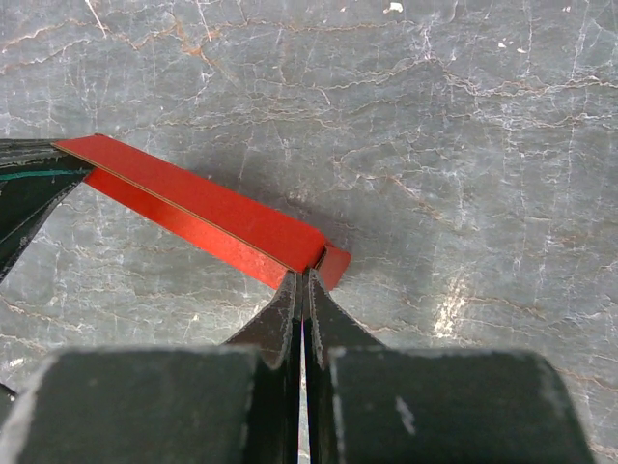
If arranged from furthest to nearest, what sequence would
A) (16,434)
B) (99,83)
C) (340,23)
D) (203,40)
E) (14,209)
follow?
(99,83), (203,40), (340,23), (14,209), (16,434)

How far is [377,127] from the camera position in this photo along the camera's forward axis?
8.83 inches

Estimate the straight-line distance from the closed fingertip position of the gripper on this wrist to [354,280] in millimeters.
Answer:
85

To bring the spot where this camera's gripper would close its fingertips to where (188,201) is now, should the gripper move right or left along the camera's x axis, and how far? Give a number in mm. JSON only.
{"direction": "left", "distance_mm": 46}

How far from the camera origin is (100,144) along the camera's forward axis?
0.175 m

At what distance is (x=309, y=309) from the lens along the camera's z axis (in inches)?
4.05

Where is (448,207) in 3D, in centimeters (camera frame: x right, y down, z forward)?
(8.0, -1.4, 21.4)

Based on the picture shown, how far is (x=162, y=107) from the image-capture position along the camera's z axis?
0.265m

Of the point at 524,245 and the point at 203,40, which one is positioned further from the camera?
the point at 203,40

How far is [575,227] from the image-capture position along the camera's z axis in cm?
19.7

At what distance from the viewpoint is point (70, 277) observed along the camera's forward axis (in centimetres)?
28.7

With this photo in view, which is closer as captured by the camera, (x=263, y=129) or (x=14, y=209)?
(x=14, y=209)

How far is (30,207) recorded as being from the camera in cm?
16.4

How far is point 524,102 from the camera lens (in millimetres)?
203

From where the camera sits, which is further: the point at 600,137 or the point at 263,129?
the point at 263,129

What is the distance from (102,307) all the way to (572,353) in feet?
0.995

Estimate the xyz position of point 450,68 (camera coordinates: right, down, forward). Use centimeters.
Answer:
(8.1, -9.3, 21.3)

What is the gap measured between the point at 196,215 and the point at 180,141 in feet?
0.433

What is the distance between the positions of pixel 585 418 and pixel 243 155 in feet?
0.801

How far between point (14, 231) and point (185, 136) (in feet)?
0.409

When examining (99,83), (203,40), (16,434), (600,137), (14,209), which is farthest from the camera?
(99,83)

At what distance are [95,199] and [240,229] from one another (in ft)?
0.623

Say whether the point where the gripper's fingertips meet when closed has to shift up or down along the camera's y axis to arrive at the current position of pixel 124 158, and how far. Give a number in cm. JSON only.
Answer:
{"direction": "up", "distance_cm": 5.2}

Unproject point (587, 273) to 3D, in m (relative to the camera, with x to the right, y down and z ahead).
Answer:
(0.147, 0.021, 0.195)

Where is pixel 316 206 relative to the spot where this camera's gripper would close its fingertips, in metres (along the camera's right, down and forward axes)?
(0.008, -0.034, 0.085)

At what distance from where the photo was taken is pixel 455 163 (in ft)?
0.698
